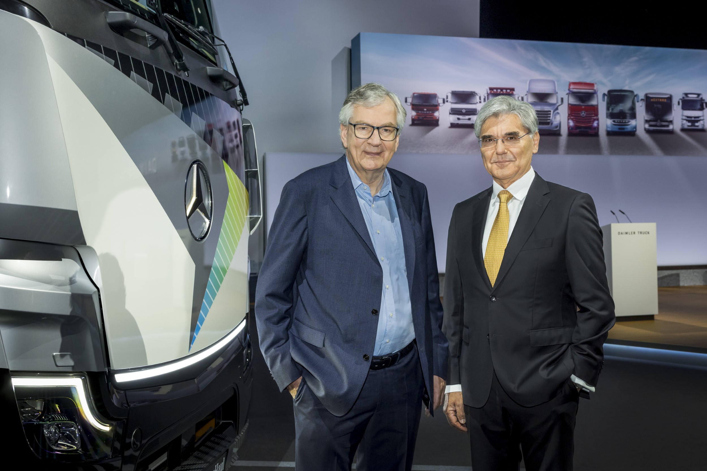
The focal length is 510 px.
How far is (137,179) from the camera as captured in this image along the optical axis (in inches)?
56.2

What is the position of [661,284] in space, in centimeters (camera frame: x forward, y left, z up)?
(867, -521, -83)

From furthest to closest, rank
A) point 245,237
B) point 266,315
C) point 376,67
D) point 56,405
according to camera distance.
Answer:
point 376,67 → point 245,237 → point 266,315 → point 56,405

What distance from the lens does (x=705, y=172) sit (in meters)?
8.51

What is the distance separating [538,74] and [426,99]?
1.87 metres

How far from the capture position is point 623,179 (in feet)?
27.1

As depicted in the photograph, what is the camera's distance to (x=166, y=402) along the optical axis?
4.98ft

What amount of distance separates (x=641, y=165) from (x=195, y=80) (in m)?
8.32

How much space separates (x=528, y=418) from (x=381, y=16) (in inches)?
312

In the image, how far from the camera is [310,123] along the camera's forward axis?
26.5ft

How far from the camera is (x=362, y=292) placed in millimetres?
1470

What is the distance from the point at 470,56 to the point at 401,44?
3.66 feet

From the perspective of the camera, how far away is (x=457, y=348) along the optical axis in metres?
1.64

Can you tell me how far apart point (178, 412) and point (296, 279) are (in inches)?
21.5

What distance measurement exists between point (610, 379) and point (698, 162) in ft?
20.3

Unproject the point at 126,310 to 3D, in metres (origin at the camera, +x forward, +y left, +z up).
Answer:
(1.37, 0.60, -0.20)

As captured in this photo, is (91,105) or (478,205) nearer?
(91,105)

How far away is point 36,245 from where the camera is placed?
1176 millimetres

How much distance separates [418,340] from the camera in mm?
1564

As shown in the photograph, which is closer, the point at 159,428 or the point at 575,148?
the point at 159,428

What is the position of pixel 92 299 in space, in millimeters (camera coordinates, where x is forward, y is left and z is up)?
(1249, 635, -155)

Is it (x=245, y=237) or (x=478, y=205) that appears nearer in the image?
(x=478, y=205)

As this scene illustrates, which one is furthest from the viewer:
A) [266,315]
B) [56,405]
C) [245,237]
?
[245,237]
